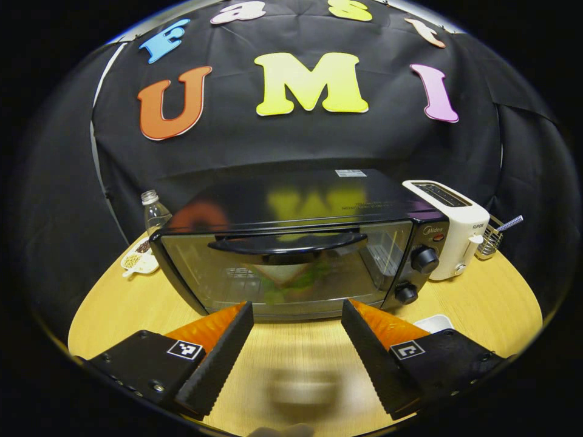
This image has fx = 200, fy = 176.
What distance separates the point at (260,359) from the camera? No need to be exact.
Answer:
Roughly 7 in from the viewpoint.
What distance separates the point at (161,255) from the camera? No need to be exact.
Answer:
Roughly 7 in from the viewpoint.
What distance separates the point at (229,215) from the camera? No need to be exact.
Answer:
Roughly 7 in from the viewpoint.
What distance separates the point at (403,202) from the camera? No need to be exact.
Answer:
Roughly 7 in from the viewpoint.
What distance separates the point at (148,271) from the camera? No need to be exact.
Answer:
Roughly 13 in from the viewpoint.
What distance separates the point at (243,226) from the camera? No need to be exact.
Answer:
Roughly 6 in from the viewpoint.
